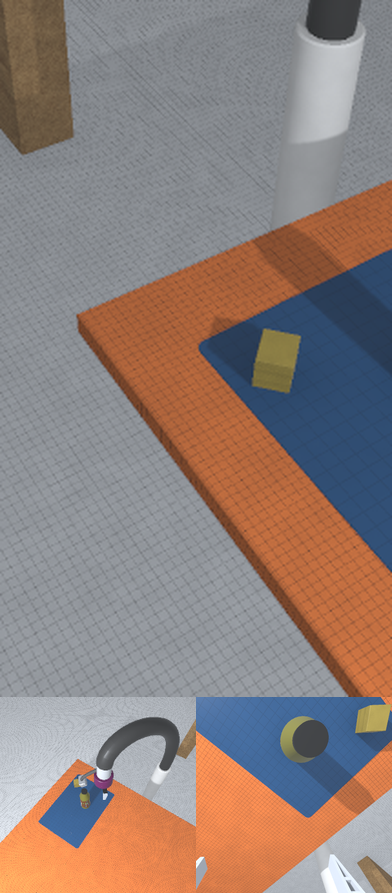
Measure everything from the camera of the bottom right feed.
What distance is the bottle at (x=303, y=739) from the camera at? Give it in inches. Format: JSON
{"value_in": 4.6}
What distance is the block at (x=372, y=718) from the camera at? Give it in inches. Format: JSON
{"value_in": 9.4}
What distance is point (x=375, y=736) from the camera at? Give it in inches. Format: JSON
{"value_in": 11.3}
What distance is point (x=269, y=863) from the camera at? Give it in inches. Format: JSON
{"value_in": 15.1}
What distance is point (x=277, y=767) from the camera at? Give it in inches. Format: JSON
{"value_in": 11.4}
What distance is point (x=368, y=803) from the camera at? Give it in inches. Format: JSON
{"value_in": 13.5}
